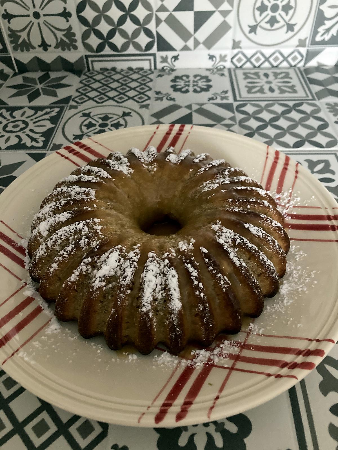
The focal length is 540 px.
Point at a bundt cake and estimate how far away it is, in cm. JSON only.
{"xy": [156, 265], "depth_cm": 45.2}
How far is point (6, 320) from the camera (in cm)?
45.7
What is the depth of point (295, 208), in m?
0.529
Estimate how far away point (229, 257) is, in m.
0.458
